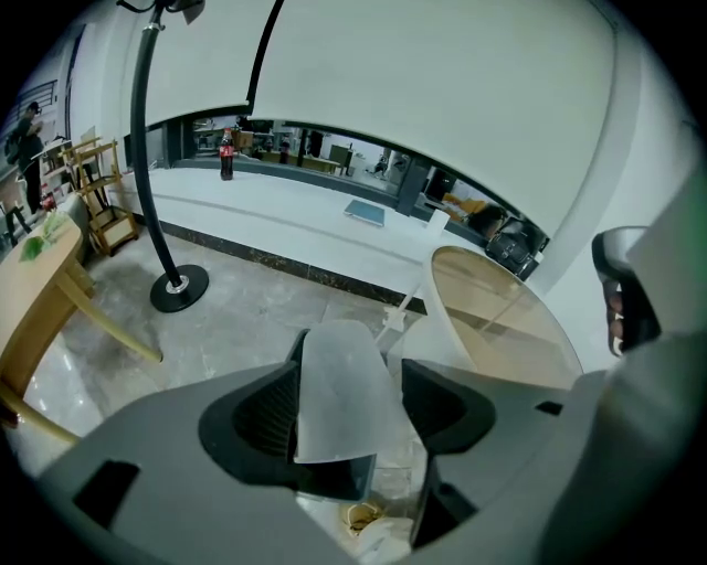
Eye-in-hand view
Prompt: How far does the point at [288, 136] lie from the point of view of this shot in cm? Just the number.
Response: 90.2

Prompt: Not the pixel distance, the real one: how far is the point at [355, 241] from the point at [246, 163] in cm? Just the number.
Response: 80.1

Prompt: how far the point at [288, 136] from the point at [245, 178]
[cm] Just the number.
Response: 55.0

Prompt: Which one is less deep in the scene, the point at [413, 310] or the point at [355, 241]?
Response: point at [355, 241]

Prompt: Which sits in front relative to the camera, the point at [496, 194] or the point at [246, 163]?
Response: point at [496, 194]

Prompt: how far between the point at [496, 194] and the point at [413, 310]
[cm] Just the number.
Response: 71.7

Prompt: Can you tell how far the point at [245, 178] is from the camera in cm? Just the number.
Response: 68.1

